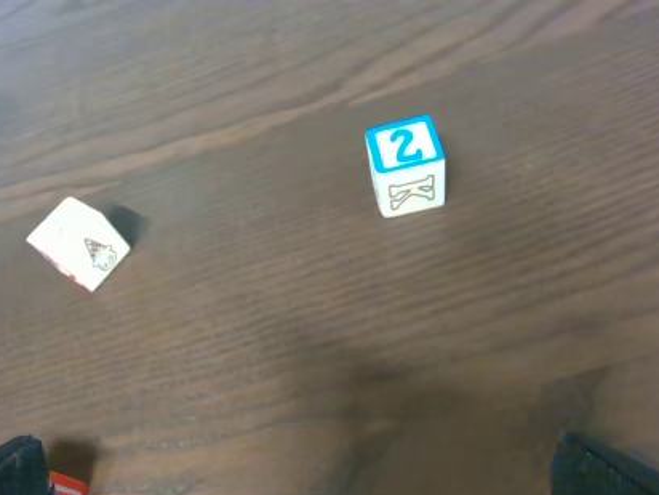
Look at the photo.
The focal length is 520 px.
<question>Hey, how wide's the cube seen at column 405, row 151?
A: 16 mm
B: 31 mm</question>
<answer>B: 31 mm</answer>
